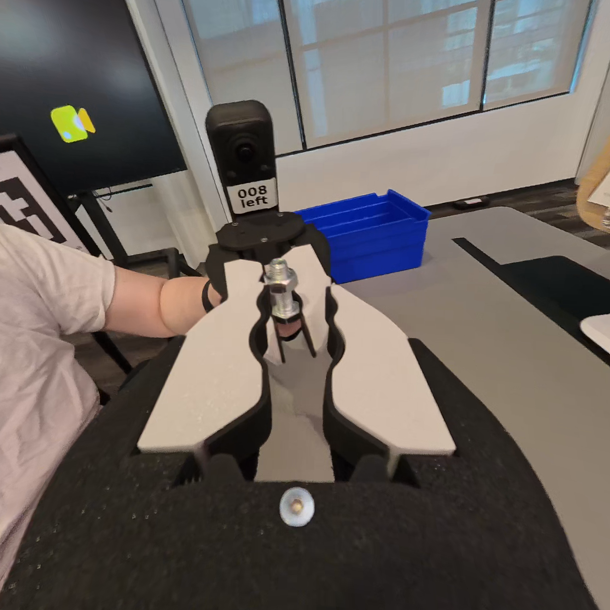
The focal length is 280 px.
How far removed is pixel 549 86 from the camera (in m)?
2.48

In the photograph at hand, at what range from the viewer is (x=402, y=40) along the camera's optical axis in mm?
2303

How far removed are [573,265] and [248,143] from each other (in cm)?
53.4

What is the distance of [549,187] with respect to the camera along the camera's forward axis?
287.3 centimetres

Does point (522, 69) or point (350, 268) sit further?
point (522, 69)

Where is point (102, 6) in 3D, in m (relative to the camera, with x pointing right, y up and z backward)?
(-0.818, 1.197, -1.151)

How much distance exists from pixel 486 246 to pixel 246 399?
2.056 ft

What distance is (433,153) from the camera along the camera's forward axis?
265.9 centimetres

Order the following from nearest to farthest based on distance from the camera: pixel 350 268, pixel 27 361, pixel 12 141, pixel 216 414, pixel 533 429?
1. pixel 216 414
2. pixel 533 429
3. pixel 27 361
4. pixel 350 268
5. pixel 12 141

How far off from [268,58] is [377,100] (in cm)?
96.5

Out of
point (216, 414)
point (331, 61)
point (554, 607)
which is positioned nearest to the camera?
point (554, 607)

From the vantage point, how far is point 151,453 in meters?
0.06

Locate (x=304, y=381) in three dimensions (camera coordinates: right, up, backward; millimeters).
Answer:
(-2, -99, -363)

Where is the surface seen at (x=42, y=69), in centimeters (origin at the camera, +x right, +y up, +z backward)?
(-114.2, 101.6, -123.1)

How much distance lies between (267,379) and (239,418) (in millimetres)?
13

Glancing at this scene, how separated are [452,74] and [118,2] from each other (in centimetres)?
244.4

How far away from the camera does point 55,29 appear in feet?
3.85

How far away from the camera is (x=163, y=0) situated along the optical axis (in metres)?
2.07

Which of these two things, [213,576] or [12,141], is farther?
[12,141]

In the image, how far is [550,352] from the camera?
0.33 m

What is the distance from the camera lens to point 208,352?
8.5cm

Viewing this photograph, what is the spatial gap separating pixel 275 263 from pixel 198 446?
0.343 ft

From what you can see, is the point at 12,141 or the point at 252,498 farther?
the point at 12,141
